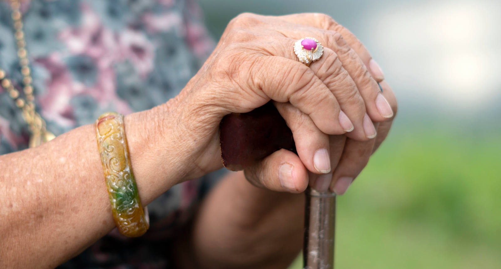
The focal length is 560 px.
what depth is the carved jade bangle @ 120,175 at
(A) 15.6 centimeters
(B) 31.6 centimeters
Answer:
B
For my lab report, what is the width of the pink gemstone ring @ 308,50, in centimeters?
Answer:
1.6 centimeters
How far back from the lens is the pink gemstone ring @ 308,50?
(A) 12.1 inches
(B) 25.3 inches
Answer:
A
